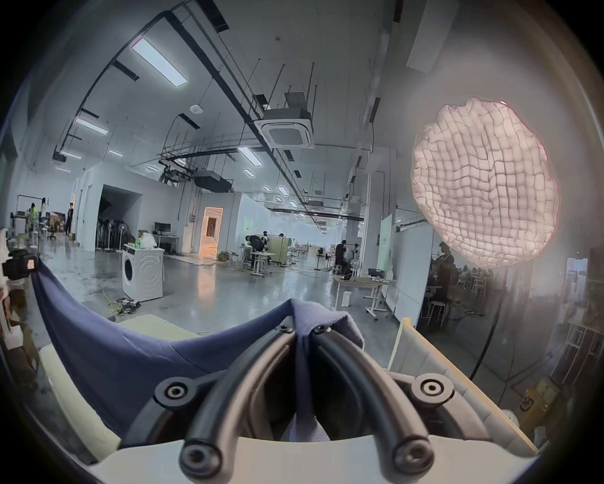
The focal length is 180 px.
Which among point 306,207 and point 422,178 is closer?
point 422,178

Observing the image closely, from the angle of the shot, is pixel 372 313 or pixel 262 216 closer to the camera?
pixel 372 313

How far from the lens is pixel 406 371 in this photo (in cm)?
70.5

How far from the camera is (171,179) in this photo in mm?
5969

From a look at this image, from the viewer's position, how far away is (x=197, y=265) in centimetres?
541.4

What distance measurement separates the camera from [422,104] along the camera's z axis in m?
2.954

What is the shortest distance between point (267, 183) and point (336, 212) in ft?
10.915

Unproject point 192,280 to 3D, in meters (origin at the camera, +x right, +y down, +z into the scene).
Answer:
(-2.719, 0.947, 3.888)

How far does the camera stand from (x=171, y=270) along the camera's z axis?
418.9 centimetres

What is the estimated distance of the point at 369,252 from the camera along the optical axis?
5.746 m

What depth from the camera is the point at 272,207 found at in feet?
25.703

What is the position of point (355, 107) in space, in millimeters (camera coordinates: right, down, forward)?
(1487, -3732, 3913)

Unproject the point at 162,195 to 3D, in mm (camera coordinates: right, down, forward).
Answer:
(-5771, -1918, 5802)

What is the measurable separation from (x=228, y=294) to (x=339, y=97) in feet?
18.219

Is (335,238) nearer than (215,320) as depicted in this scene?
No

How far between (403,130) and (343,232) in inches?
178.03

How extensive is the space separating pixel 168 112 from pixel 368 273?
794.1 cm

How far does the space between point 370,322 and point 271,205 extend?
645.9cm

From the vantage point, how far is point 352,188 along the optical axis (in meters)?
6.975

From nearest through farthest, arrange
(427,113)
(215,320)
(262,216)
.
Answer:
(215,320) < (427,113) < (262,216)

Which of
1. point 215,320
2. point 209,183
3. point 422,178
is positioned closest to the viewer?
point 422,178

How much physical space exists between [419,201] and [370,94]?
3268mm

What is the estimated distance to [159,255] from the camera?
2292 millimetres
